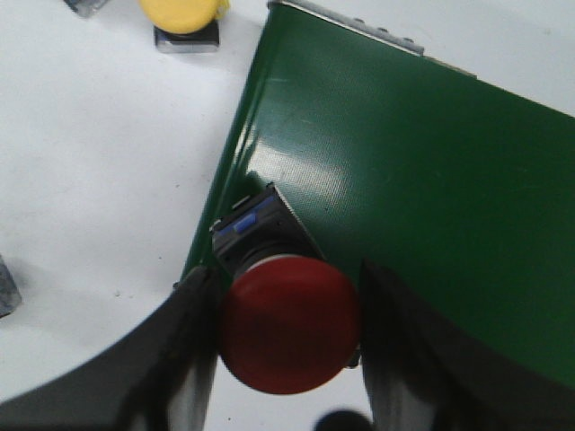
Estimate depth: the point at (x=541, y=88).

0.311 m

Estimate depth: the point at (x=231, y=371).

0.114 m

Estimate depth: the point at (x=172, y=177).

0.280 m

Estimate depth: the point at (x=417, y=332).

0.085 m

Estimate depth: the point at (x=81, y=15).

0.257 m

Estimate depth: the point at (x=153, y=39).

0.272 m

